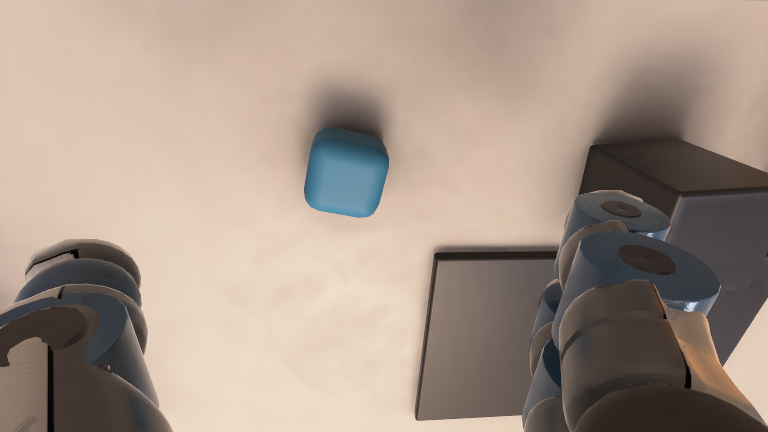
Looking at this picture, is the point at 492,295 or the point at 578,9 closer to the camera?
the point at 578,9

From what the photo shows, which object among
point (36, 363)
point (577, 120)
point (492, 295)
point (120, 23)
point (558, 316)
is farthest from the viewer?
point (492, 295)

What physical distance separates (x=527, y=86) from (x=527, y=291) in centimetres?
11.6

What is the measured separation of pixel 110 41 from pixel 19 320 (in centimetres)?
13.1

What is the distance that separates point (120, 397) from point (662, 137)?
0.24 m

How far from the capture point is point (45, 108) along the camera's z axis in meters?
0.16

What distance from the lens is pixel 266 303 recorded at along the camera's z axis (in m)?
0.22

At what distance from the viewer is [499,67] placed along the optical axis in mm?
172

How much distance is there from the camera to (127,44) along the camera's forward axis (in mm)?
155

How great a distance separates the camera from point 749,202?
0.14 meters

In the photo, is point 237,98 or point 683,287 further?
point 237,98

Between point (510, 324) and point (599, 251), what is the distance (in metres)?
0.17

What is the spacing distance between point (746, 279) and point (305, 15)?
8.48 inches

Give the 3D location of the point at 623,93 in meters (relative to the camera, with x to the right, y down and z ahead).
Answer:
(0.114, -0.058, 0.182)

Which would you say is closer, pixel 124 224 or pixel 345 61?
pixel 345 61

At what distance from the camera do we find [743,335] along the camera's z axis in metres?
0.27

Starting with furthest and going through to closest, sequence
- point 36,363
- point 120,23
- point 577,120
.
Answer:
point 577,120, point 120,23, point 36,363

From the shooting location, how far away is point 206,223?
0.20m

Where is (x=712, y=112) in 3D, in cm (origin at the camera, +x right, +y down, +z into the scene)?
(16.3, -5.1, 19.0)

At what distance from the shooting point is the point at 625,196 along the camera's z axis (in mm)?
104

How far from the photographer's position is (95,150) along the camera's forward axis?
0.17 meters

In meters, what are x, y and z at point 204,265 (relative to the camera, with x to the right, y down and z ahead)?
(-0.097, 0.027, 0.207)

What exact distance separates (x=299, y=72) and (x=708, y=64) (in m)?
0.19
